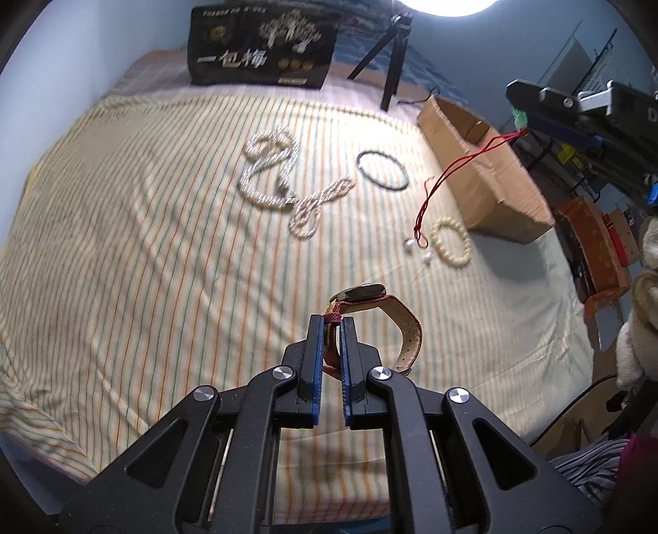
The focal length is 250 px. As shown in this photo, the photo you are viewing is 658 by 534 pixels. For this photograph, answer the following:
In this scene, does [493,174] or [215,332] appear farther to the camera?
[493,174]

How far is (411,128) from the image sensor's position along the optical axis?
1.215 ft

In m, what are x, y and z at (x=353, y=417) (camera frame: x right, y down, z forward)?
(0.007, 0.044, 0.061)

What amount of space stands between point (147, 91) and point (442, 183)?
1.626 ft

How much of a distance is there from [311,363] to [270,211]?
16.8 centimetres

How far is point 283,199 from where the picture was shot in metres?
0.224

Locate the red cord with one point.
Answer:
(429, 196)

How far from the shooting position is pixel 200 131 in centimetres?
24.6

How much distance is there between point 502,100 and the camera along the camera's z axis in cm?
141.1

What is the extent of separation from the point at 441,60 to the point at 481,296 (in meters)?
1.825

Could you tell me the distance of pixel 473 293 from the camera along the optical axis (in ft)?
0.794

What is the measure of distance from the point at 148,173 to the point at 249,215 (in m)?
0.127

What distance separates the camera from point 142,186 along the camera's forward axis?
19.3cm

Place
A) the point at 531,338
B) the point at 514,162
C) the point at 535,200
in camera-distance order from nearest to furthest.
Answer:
the point at 531,338
the point at 535,200
the point at 514,162

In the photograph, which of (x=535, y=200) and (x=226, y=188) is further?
(x=535, y=200)

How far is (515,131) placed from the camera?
5.371ft

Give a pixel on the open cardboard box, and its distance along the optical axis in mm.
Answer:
[485, 164], 395 mm

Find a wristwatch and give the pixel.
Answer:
(372, 306)

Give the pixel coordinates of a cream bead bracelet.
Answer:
[451, 242]

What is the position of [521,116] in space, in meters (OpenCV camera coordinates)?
(0.104, -0.078, 0.092)

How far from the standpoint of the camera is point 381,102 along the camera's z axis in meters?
0.396

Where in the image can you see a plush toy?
[641,328]

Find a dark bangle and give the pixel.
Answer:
[382, 170]
